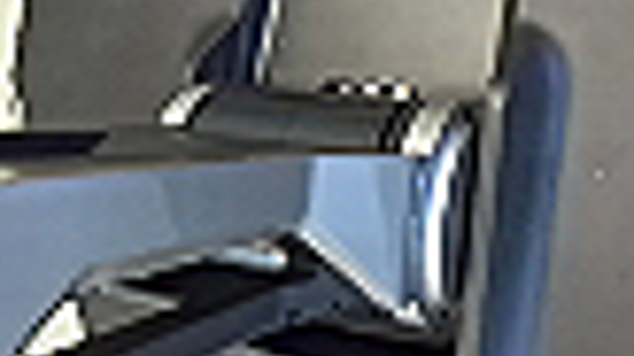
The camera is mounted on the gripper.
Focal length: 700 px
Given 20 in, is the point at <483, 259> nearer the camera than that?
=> yes
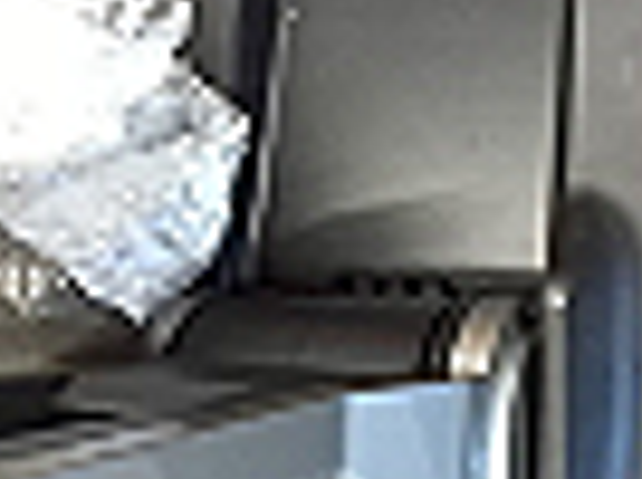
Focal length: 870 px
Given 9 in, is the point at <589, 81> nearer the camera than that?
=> no
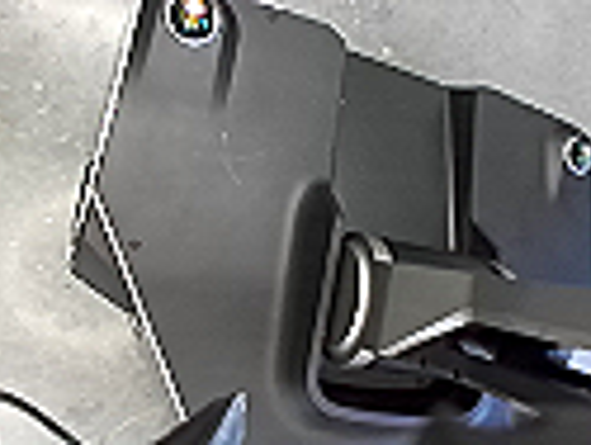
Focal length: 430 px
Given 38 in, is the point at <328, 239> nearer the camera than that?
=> yes
